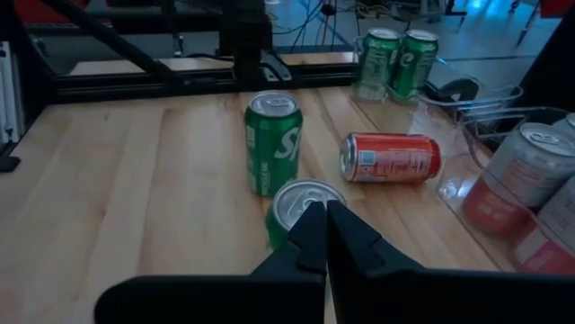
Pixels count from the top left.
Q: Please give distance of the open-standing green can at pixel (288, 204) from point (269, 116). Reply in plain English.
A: Somewhere around 0.118 m.
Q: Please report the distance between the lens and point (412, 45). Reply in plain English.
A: Point (412, 45) sits about 0.502 m away.
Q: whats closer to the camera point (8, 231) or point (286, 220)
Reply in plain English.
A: Point (286, 220).
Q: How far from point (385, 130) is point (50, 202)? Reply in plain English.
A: That's roughly 0.492 m.
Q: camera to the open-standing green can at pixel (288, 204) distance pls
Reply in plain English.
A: Its depth is about 0.208 m.
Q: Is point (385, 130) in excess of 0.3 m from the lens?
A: Yes
